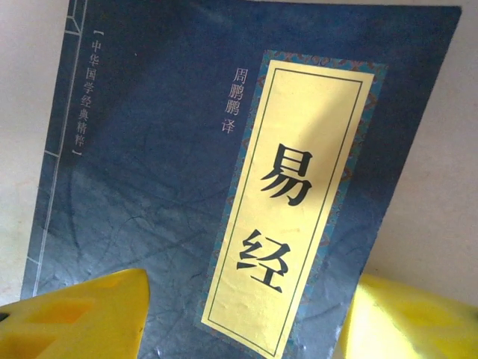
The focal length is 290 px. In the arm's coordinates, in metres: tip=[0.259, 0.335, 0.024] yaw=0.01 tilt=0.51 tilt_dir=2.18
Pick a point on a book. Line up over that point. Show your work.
Book: pixel (229, 140)
Where the gripper would land: (248, 275)
Gap right in the image ≈ -0.007 m
Gap up in the image ≈ 0.047 m
Image right, in the arm's axes = (cos(yaw), sin(yaw)) = (cos(0.01), sin(0.01)) = (1.000, 0.010)
Image up, in the arm's axes = (-sin(yaw), cos(yaw)) = (-0.010, 1.000)
Move = gap right × image right + gap up × image up = -0.007 × (1.000, 0.010) + 0.047 × (-0.010, 1.000) = (-0.007, 0.047) m
Goal = tip + move = (0.259, 0.335) + (-0.007, 0.047) = (0.252, 0.382) m
Length of the move = √((-0.007)² + 0.047²) = 0.048 m
Lined up already (within 0.02 m)? 0.048 ≥ 0.02, so no
